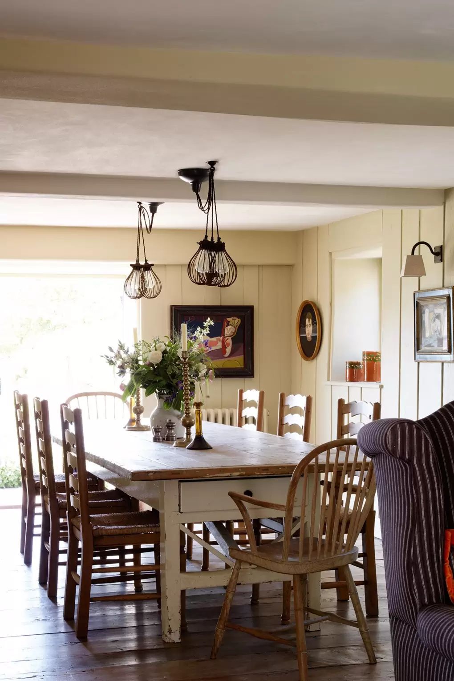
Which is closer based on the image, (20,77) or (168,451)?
(20,77)

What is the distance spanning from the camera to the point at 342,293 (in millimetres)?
6320

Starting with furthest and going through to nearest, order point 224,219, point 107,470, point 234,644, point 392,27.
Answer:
point 224,219, point 107,470, point 234,644, point 392,27

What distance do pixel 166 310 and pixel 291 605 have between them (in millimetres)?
3621

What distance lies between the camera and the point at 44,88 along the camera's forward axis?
2.72 metres

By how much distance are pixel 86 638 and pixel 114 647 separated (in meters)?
0.16

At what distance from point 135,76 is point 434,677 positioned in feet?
7.26

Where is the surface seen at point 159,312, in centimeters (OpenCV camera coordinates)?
(-61, -26, 690)

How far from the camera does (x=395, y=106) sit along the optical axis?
3.00 m

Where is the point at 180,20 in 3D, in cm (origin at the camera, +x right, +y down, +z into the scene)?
(-15, -105, 250)

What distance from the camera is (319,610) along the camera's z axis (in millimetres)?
3232

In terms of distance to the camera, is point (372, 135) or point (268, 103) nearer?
point (268, 103)

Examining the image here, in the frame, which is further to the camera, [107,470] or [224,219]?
[224,219]

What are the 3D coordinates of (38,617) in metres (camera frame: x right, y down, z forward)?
(-0.88, 1.29, 3.54)

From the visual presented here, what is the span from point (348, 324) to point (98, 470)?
288 cm

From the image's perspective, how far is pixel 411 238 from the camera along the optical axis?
514 cm

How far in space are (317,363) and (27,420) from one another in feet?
9.37

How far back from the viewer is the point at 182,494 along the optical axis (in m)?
3.15

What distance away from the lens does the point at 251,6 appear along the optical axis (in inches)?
94.4

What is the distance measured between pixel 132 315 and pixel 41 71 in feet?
14.8

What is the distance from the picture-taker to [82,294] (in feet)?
25.0

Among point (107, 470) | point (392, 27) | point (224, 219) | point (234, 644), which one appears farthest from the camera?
point (224, 219)

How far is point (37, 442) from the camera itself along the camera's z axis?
4055 millimetres
